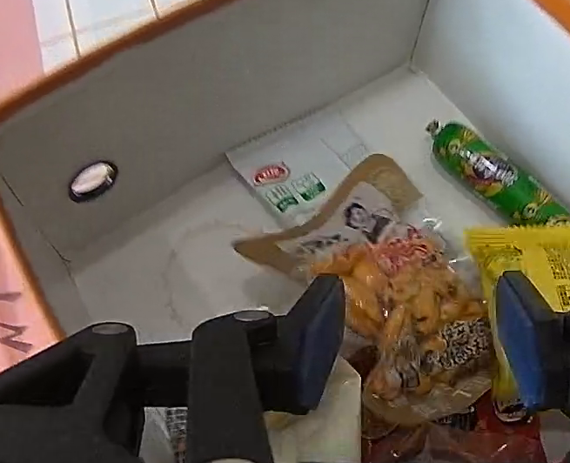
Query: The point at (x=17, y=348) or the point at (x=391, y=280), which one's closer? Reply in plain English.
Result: Comparing the point at (x=391, y=280) and the point at (x=17, y=348), the smaller distance from the camera belongs to the point at (x=391, y=280).
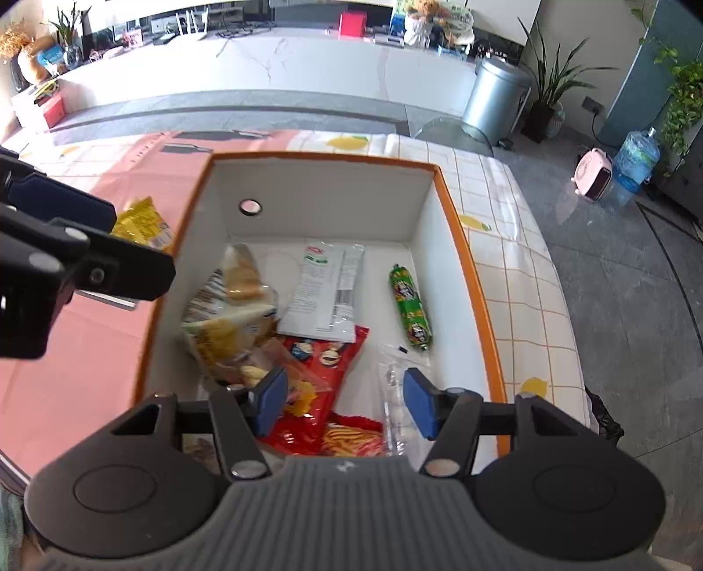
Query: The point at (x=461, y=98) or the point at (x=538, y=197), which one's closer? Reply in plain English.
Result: Comparing the point at (x=538, y=197) and the point at (x=461, y=98), the smaller distance from the camera belongs to the point at (x=538, y=197).
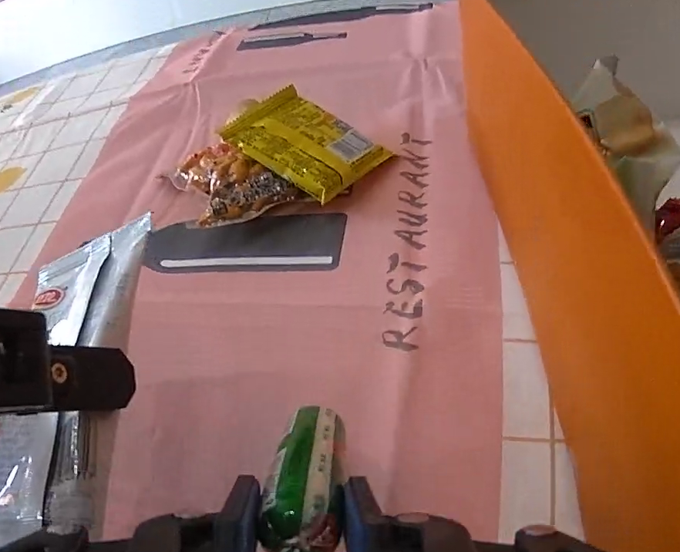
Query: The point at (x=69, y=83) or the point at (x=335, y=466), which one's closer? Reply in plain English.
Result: Comparing the point at (x=335, y=466) and the point at (x=69, y=83), the smaller distance from the camera belongs to the point at (x=335, y=466).
